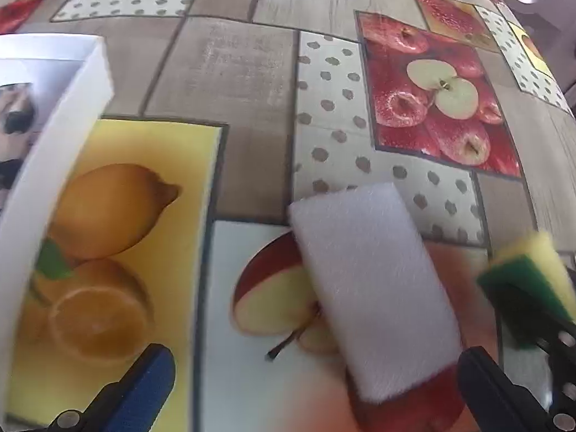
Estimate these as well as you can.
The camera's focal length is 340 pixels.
**Question:** Moving from the yellow-green sponge at (529, 263) to the white foam block at (385, 306), does the horizontal pixel coordinate increase?
[A] yes [B] no
**Answer:** B

**Question:** To hide the yellow-green sponge at (529, 263), which half of the photo should you cover, the left or right?
[A] right [B] left
**Answer:** A

